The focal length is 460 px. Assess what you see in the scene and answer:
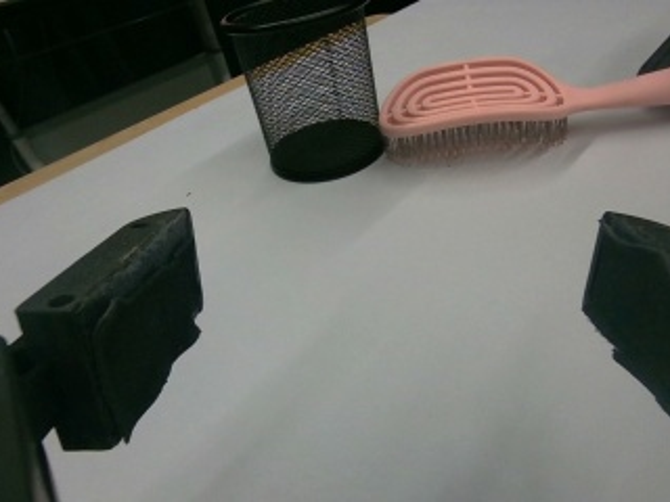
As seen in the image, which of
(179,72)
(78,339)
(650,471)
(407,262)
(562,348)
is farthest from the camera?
(179,72)

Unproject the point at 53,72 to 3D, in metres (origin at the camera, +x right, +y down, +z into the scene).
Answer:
(-0.936, -0.597, 1.564)

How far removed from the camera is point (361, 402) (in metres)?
0.169

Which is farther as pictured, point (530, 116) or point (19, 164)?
point (19, 164)

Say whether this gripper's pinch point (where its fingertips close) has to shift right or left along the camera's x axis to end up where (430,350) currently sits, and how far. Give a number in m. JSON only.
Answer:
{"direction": "right", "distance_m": 0.022}

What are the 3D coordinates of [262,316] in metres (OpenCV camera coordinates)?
(-0.033, 0.031, 0.215)

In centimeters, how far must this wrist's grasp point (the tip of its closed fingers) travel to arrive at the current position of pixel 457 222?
13.9

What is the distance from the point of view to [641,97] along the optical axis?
264 mm

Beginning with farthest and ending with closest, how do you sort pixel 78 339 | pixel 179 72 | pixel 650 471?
1. pixel 179 72
2. pixel 650 471
3. pixel 78 339

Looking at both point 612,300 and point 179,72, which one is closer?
point 612,300

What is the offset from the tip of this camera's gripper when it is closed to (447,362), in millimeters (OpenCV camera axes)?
(27, 42, 64)

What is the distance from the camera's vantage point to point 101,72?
1661mm

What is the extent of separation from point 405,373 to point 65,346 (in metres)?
0.130

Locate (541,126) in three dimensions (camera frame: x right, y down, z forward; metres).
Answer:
(0.137, -0.083, 0.293)

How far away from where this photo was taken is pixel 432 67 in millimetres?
306

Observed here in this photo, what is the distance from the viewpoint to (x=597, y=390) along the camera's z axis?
0.153m

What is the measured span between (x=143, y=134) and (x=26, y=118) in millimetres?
1405

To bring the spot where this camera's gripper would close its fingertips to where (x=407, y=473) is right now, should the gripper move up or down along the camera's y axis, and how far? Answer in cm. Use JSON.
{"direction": "down", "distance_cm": 7.0}

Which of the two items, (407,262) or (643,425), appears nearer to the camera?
(643,425)

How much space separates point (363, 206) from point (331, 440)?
14.6 centimetres

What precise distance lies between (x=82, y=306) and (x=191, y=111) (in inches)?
17.02

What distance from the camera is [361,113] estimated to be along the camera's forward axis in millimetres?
290

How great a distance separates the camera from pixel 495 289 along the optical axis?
0.198 meters

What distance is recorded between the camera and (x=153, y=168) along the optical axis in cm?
37.2

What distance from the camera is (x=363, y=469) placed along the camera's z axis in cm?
14.9

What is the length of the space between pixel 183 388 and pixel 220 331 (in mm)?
31

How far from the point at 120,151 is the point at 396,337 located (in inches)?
13.34
